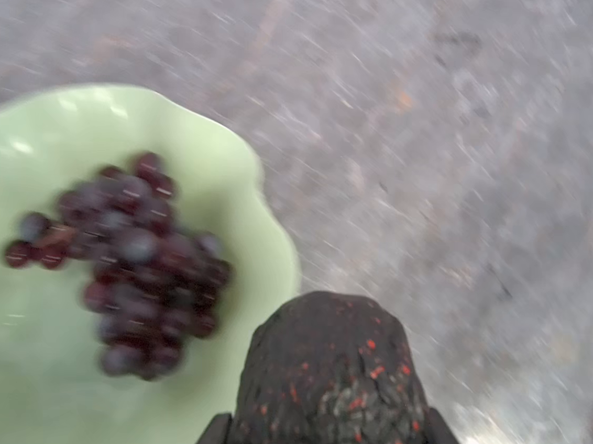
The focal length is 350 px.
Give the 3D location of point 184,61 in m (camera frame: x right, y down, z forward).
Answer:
(-0.093, -0.126, 0.308)

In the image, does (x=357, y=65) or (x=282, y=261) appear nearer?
(x=282, y=261)

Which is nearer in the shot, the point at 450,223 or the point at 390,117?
the point at 450,223

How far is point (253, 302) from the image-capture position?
20.7 centimetres

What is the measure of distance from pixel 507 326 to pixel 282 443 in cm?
23.1

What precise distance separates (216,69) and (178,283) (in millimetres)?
184

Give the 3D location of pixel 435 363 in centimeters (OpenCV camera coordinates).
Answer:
(9.5, 9.0, 23.2)

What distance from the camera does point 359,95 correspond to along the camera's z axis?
297 mm

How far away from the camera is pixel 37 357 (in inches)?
9.00

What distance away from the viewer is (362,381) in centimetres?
7.0

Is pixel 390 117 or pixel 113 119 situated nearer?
pixel 113 119

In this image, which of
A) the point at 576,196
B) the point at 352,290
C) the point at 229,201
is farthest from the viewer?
the point at 576,196

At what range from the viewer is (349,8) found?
0.33 meters

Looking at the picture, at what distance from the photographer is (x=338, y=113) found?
29.2 cm

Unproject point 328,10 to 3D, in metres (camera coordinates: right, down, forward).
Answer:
(0.030, -0.179, 0.325)

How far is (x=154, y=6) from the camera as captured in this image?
1.068ft

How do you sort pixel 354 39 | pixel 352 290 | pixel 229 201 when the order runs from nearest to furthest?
pixel 229 201, pixel 352 290, pixel 354 39

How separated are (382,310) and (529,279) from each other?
222 millimetres

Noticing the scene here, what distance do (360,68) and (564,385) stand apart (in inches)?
10.71

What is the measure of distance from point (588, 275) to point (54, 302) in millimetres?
375

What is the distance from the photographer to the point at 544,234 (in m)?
0.26

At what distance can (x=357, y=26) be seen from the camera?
12.56 inches
